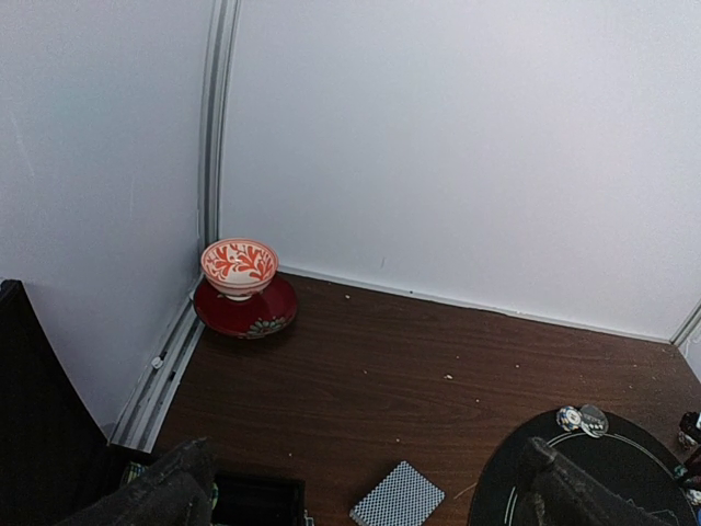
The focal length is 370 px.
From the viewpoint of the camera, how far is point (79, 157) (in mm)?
244

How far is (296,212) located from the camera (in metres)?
0.604

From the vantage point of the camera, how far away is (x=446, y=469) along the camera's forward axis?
0.390 m

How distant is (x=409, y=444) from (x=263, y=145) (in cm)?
47.7

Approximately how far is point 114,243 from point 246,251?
0.249 m

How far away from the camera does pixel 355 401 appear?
0.448 m

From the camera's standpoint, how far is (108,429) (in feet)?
1.122

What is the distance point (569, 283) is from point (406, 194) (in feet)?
1.260

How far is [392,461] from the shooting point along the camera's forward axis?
0.386 m

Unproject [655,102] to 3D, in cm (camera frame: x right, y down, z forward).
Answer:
(51.6, -30.0, 45.1)

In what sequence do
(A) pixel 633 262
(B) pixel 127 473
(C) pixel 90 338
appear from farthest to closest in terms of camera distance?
1. (A) pixel 633 262
2. (C) pixel 90 338
3. (B) pixel 127 473

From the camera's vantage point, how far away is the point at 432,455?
40.2 cm

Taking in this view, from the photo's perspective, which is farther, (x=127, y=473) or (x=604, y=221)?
(x=604, y=221)

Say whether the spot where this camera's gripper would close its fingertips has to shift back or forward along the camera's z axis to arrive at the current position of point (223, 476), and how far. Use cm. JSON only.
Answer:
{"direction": "forward", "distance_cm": 20.4}

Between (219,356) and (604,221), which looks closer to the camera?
(219,356)

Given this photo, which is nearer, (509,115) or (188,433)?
(188,433)

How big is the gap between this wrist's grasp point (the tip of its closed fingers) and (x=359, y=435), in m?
0.344

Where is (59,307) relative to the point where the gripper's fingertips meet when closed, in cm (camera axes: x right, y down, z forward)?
(-26.7, -2.4, 15.8)

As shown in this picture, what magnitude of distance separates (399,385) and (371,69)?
0.447m

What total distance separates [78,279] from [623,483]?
72.8 centimetres

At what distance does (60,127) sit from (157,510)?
0.293 metres

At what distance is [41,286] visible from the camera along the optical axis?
0.223 metres

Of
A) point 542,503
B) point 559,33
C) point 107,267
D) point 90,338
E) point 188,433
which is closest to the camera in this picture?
point 542,503

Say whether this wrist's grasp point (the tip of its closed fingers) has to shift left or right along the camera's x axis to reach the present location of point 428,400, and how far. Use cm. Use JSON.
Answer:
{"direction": "right", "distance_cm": 9.2}

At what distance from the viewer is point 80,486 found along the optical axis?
232 millimetres

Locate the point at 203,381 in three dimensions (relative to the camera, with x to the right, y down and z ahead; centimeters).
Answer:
(-19.4, 13.3, 41.5)

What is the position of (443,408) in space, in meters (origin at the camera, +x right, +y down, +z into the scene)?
(0.112, 0.180, 0.466)
